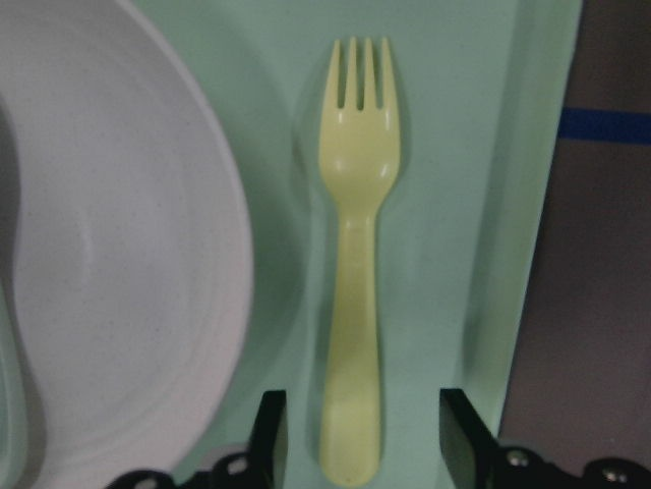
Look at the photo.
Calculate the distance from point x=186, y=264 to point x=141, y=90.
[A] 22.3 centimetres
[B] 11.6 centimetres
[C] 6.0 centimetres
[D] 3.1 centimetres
C

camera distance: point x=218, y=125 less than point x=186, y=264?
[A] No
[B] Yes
B

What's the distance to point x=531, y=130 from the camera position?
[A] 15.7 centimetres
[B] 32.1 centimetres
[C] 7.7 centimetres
A

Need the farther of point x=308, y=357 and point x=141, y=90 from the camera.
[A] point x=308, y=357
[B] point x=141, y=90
A

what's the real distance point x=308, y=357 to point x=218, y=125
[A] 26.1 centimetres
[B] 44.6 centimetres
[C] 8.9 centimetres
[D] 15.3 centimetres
C

